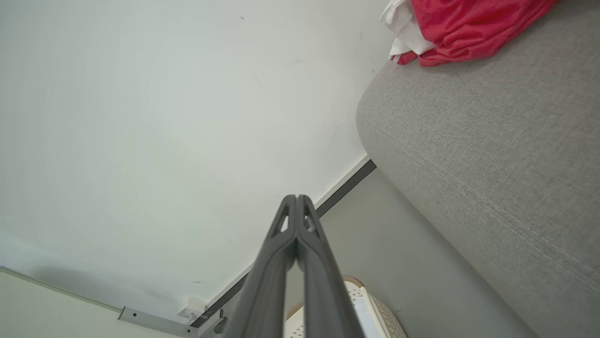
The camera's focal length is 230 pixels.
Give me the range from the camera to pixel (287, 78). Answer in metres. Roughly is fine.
0.62 m
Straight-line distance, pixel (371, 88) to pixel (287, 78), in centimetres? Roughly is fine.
29 cm
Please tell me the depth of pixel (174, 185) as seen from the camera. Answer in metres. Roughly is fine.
0.74 m
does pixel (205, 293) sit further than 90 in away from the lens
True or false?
false
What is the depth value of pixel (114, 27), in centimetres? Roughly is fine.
51 cm
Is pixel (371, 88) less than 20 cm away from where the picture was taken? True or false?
false
